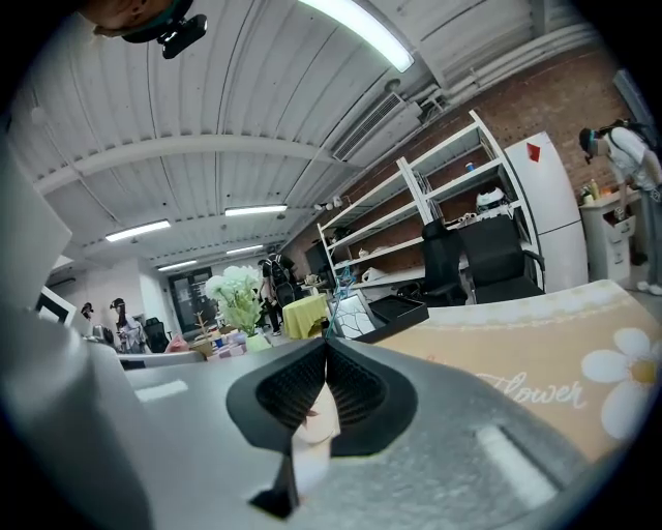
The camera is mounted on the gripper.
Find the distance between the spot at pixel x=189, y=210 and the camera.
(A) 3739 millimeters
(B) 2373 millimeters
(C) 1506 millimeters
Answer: B
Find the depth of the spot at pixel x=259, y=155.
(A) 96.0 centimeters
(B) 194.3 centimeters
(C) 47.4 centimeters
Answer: B
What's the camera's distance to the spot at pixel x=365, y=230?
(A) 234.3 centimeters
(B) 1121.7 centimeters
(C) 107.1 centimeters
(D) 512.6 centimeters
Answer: A
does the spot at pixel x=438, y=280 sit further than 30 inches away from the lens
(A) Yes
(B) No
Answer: A
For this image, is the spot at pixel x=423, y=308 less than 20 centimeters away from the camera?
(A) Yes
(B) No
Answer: B
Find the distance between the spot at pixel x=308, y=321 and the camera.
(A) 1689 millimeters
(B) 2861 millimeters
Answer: A
